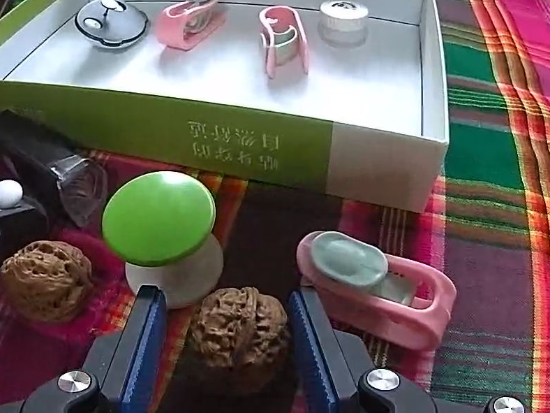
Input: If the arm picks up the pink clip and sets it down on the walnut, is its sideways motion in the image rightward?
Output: no
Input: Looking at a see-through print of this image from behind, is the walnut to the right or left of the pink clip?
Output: right
